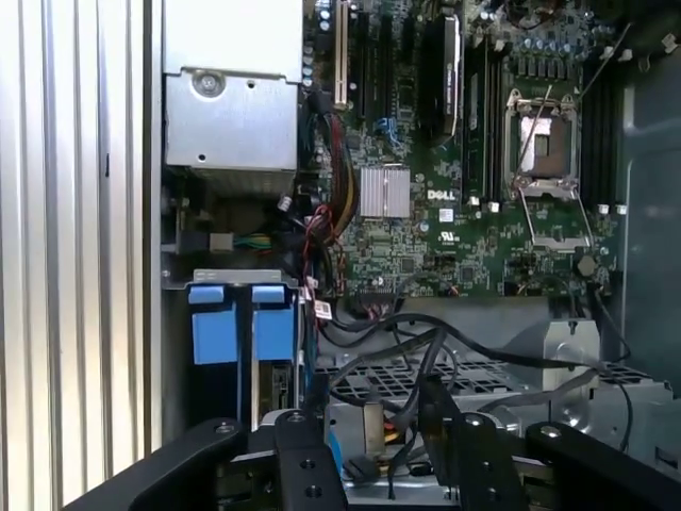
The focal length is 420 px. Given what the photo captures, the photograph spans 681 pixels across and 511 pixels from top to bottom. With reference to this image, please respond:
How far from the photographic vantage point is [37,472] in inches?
13.25

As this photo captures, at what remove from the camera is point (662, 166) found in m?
0.38

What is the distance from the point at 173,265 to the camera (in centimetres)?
22.2

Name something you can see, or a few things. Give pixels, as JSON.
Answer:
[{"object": "yellow-and-black connector", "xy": [362, 464]}]

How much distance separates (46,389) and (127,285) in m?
0.10

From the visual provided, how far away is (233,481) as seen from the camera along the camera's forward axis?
0.10 m

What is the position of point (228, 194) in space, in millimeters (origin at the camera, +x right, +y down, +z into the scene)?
(-81, -48, 305)

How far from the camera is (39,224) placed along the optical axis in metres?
0.33

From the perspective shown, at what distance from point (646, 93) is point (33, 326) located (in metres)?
0.58

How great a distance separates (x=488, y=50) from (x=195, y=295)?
1.073ft

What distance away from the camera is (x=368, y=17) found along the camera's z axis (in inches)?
14.02

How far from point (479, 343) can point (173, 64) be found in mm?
343

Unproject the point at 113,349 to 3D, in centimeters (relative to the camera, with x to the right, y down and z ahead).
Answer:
(-18.9, 7.4, 34.9)

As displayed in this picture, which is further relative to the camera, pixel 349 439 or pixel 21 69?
pixel 21 69

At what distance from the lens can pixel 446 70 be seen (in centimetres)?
30.4

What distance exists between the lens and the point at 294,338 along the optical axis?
8.85 inches

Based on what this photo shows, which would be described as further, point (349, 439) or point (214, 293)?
point (349, 439)

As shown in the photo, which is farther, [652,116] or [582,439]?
[652,116]
